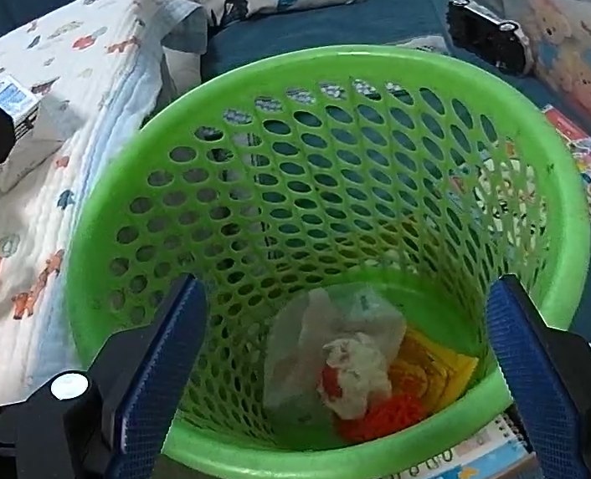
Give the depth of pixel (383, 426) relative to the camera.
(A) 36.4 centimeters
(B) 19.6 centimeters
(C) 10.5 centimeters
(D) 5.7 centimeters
(A) 36.4 centimeters

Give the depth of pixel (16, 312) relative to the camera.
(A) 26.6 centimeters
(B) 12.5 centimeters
(A) 26.6 centimeters

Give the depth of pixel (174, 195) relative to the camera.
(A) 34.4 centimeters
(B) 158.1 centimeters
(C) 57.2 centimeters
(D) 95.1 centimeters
(A) 34.4 centimeters

